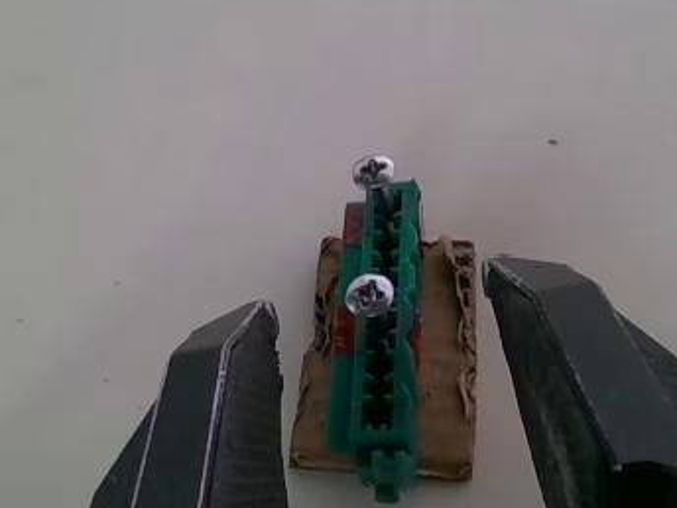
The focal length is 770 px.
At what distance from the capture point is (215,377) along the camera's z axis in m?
0.077

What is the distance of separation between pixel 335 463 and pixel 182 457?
39mm

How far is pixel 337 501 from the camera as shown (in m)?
0.102

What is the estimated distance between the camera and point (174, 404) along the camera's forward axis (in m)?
0.073

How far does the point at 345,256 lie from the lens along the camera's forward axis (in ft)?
0.367

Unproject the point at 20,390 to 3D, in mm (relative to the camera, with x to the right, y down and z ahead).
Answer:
(-47, 20, 111)

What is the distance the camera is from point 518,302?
0.292 ft

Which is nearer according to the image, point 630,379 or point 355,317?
point 630,379

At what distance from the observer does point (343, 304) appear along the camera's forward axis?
10.7cm

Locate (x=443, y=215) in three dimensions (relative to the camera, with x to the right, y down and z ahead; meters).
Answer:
(0.017, -0.006, 0.127)

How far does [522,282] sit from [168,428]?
4.2 cm

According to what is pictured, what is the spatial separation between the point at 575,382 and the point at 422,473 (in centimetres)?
4.0

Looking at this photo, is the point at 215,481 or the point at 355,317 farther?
the point at 355,317

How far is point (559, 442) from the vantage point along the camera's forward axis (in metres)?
0.073

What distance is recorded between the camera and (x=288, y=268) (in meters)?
0.124

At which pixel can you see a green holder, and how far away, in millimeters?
[380, 347], 100 millimeters

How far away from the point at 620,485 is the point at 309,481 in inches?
2.04
